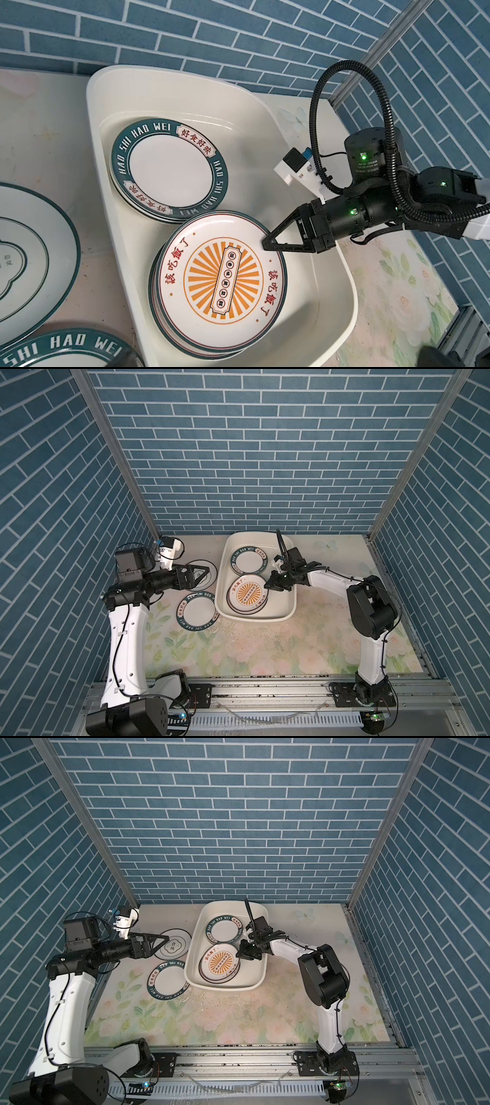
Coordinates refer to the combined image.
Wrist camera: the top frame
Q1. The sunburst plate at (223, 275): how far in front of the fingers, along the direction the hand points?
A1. Approximately 0.255m.

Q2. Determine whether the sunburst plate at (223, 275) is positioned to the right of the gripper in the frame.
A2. No.

